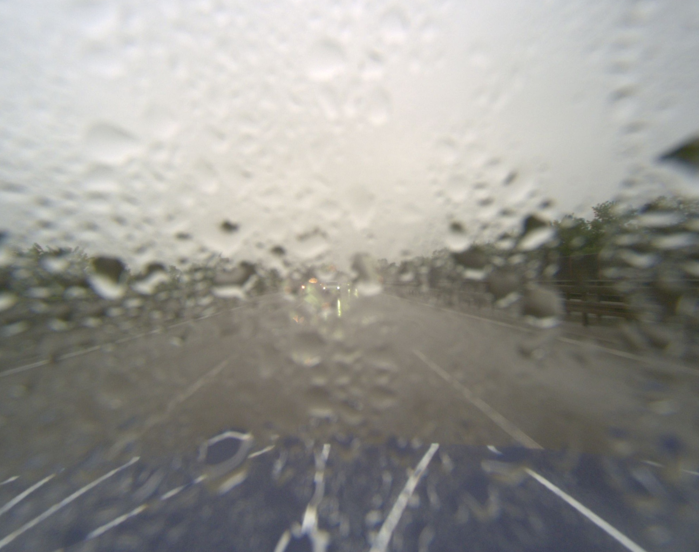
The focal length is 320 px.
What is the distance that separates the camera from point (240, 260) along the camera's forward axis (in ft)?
27.1

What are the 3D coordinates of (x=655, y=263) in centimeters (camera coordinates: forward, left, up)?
(2944, -2602, 95)

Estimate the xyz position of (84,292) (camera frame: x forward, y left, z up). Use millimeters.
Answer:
(19914, 17713, -1116)

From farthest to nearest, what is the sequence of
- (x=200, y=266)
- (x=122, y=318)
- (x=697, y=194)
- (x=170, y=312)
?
(x=200, y=266)
(x=697, y=194)
(x=170, y=312)
(x=122, y=318)

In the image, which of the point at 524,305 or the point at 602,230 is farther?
the point at 602,230

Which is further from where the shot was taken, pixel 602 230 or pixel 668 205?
pixel 602 230

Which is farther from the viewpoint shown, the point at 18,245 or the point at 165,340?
the point at 18,245

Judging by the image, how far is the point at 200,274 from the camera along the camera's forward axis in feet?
155

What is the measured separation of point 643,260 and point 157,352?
126 ft

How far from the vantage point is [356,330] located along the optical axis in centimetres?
1005

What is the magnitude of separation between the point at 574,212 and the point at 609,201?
29.4 feet

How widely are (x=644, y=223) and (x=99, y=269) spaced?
157ft

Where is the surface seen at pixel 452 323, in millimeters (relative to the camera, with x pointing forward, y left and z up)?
(10434, -3223, -1532)

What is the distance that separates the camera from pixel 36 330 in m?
9.87

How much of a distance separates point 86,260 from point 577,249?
1974 inches

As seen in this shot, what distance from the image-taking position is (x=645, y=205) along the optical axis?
111 feet

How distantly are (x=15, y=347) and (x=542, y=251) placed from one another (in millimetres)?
51703

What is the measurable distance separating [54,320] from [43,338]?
0.94m

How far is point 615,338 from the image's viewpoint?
26.7 feet

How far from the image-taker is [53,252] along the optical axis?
60.9 ft

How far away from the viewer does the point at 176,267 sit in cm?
4390

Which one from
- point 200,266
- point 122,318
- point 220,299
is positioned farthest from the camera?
point 200,266

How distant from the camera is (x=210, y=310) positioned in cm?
1966
